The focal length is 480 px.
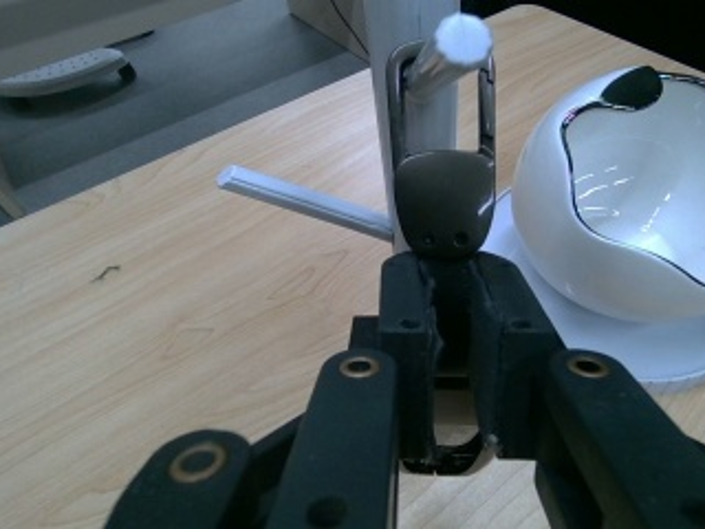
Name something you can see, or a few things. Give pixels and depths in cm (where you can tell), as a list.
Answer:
- white peg (454,45)
- dark metal carabiner (441,186): 10.1 cm

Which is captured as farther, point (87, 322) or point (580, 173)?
point (87, 322)

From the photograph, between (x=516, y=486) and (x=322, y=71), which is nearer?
(x=516, y=486)

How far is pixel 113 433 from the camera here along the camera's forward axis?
0.266m

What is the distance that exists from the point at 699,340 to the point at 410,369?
235 millimetres

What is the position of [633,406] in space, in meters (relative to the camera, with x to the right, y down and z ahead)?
(0.038, 0.019, 0.060)

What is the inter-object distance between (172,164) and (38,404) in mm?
210

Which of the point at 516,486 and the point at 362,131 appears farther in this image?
the point at 362,131

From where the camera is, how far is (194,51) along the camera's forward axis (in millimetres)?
1914

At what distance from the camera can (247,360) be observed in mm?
284

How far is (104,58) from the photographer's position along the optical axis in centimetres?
174.6

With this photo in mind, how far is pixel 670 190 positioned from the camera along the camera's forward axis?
0.871ft

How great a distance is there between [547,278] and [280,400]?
0.518 feet

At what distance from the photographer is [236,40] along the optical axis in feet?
6.380

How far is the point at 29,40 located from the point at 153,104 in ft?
1.663

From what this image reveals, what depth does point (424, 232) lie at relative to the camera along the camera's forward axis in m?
0.108

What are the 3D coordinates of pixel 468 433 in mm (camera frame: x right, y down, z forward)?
(24, 35, 98)

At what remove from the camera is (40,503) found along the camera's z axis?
9.76 inches
